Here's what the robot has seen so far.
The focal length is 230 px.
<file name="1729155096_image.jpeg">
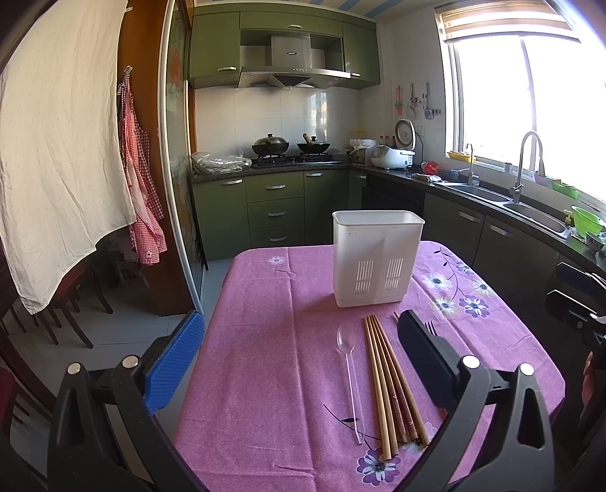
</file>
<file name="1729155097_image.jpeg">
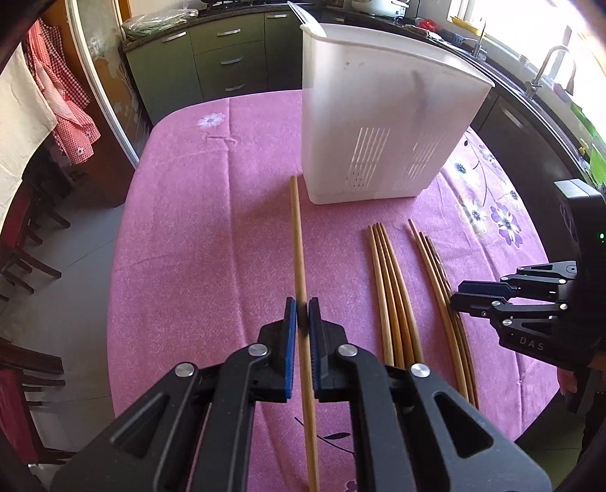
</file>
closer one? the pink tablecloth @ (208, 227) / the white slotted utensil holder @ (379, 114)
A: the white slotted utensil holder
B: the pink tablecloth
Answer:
A
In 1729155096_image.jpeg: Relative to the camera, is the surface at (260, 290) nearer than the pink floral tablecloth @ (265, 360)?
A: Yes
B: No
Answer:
B
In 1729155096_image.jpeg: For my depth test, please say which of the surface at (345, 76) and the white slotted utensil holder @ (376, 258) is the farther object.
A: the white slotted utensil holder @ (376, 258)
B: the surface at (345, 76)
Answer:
B
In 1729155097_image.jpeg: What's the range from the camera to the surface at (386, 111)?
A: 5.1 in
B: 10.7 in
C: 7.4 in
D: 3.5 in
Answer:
A
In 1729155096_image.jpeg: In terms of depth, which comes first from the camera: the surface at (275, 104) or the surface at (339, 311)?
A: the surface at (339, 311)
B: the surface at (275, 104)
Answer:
A
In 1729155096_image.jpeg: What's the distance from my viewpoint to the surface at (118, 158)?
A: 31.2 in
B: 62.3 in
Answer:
A
